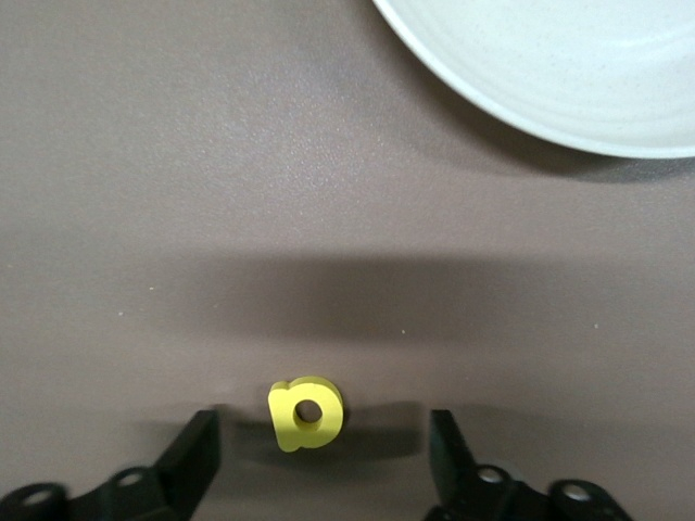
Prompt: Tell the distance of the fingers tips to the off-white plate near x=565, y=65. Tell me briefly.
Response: The separation between the fingertips and the off-white plate near x=565, y=65 measures 6.1 inches.

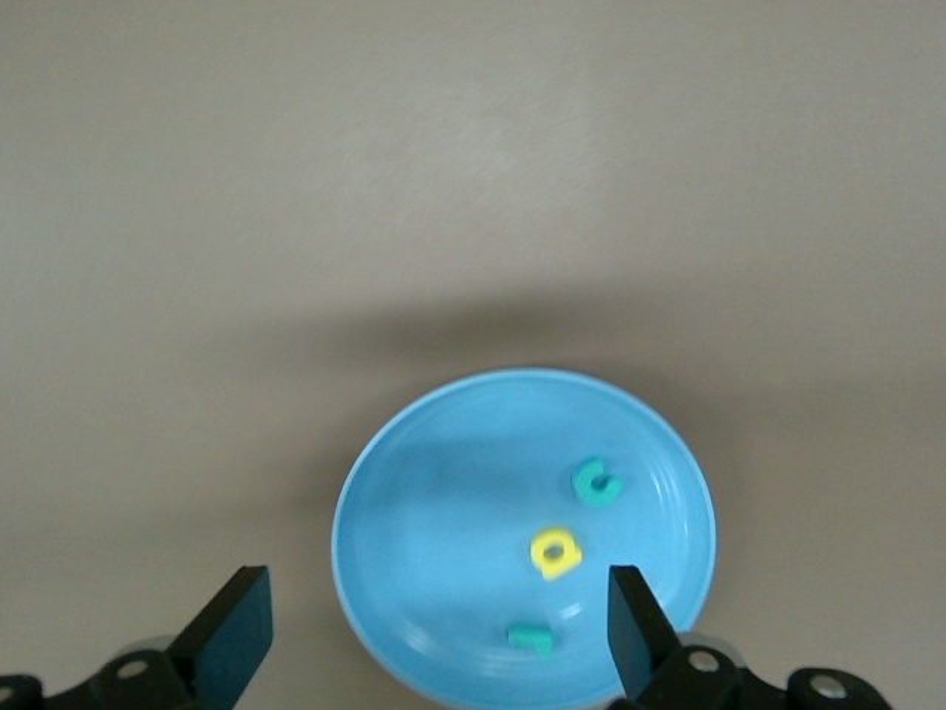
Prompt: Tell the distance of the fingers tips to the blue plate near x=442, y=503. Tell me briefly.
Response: The separation between the fingertips and the blue plate near x=442, y=503 measures 5.7 inches.

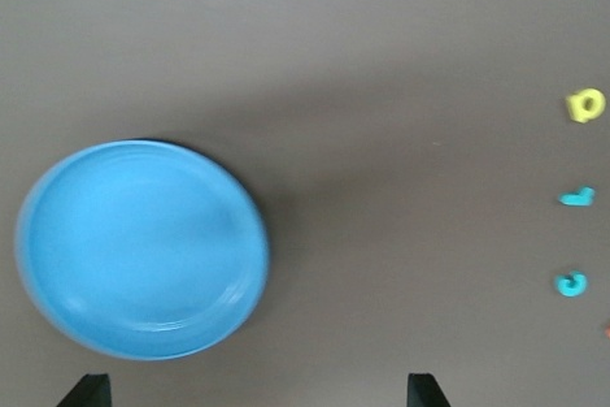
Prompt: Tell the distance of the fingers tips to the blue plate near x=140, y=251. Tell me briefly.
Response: The separation between the fingertips and the blue plate near x=140, y=251 measures 11.5 inches.

